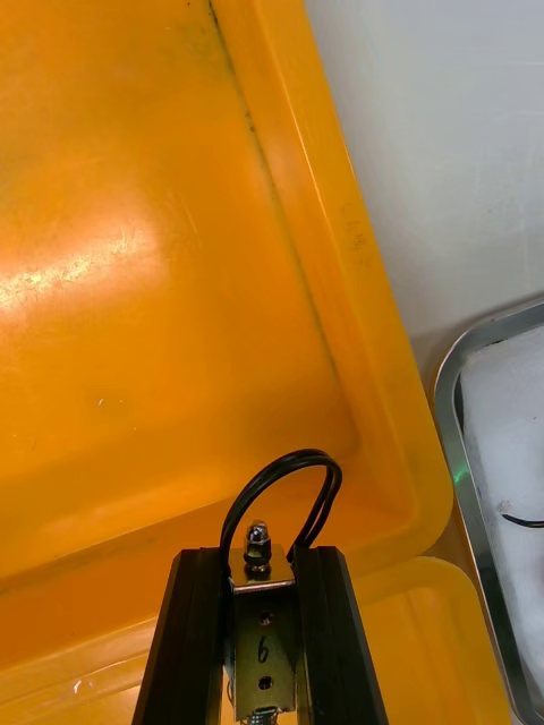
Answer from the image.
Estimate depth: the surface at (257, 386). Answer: 23.3 centimetres
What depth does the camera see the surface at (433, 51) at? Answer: 20.8 centimetres
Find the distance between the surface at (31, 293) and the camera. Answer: 21.7 centimetres
